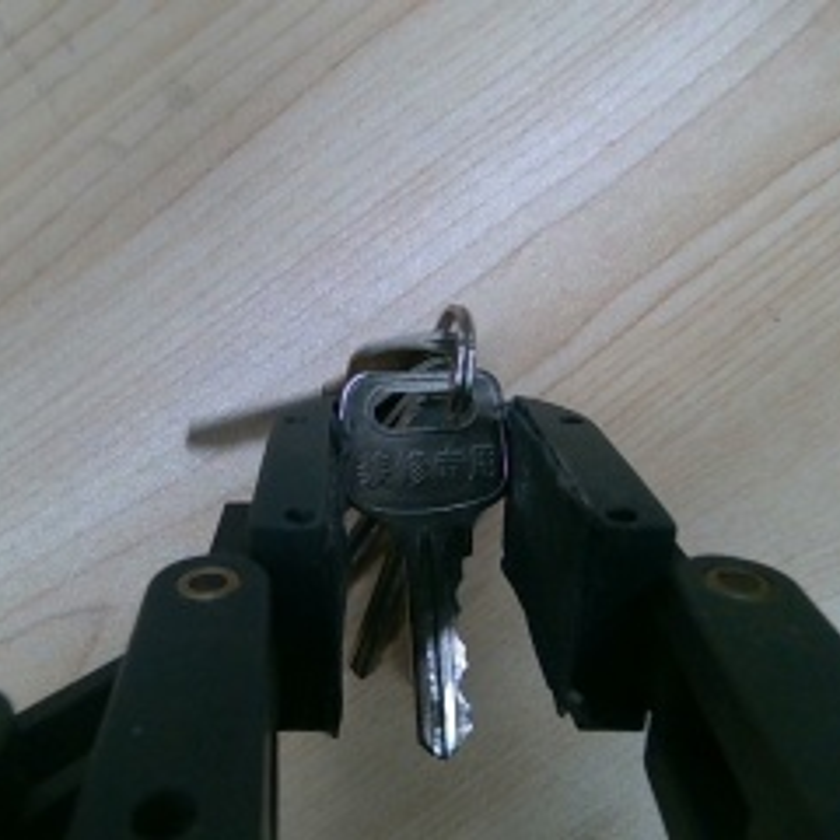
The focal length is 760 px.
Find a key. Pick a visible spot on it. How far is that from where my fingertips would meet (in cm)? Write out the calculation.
Where the fingertips would meet: at (411, 470), depth ≈ 11.4 cm
Key: at (421, 467), depth ≈ 10.6 cm
Forward = object depth − fingertip depth = 10.6 − 11.4 = -0.8 cm
Right of the fingertips ≈ 0.1 cm
Down from the fingertips ≈ -0.1 cm
Distance = √(forward² + right² + down²) = √((-0.8)² + 0.1² + (-0.1)²) = 0.8 cm
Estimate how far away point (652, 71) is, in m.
0.14
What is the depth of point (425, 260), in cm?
13.9
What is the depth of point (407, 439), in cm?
10.7
